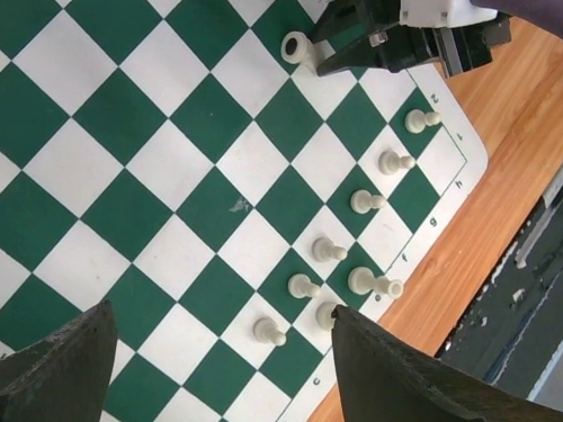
Question: tcp to the board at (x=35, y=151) along the approach axis, how far
A rough figure will do. Tell me briefly.
Answer: Still 12 centimeters.

Question: From fingertips to the white pawn at (x=367, y=201), what's the distance? A rough figure will do. Answer in a sentence.
Answer: The gap is 20 centimeters.

Question: Distance the end effector must still advance to draw level with the cream-white pawn at (x=364, y=281)? A rough figure will do. Tell me briefly.
Answer: 11 centimeters more.

Question: to reach the cream-white pawn at (x=364, y=281) do the jaws go right?
Answer: Yes

Question: Is the board on the left or right of the gripper as seen in the photo? Tell me briefly.
Answer: Left for the board.

